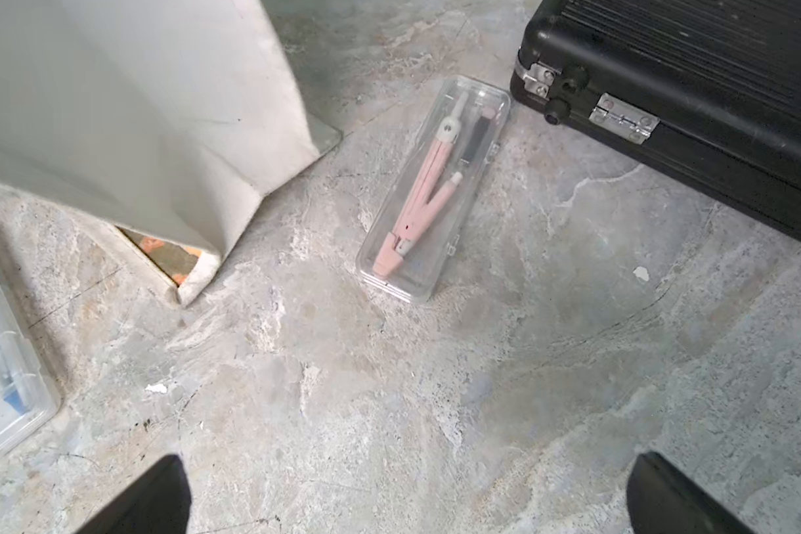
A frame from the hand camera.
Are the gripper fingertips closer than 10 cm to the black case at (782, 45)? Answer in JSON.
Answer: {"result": false}
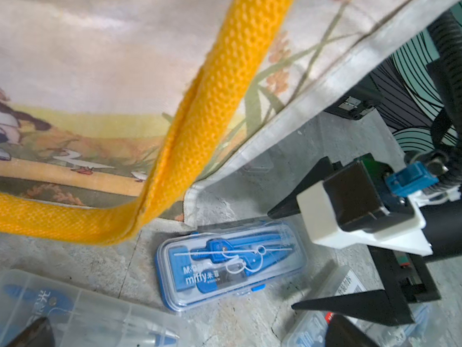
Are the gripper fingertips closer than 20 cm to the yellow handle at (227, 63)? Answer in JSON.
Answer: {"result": true}
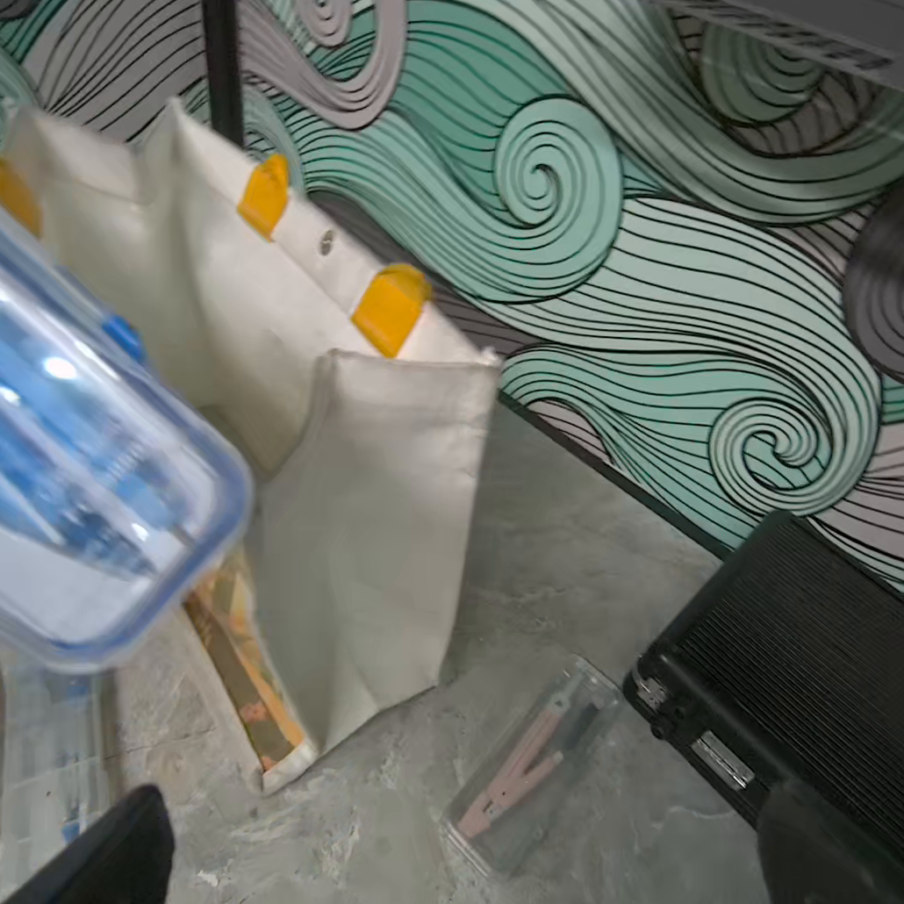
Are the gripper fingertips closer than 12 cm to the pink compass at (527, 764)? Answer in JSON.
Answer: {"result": false}
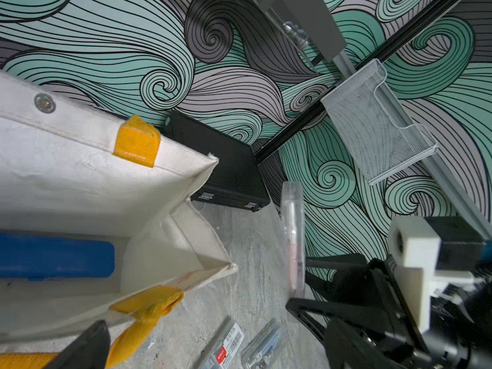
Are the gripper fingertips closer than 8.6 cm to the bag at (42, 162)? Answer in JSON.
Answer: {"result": false}
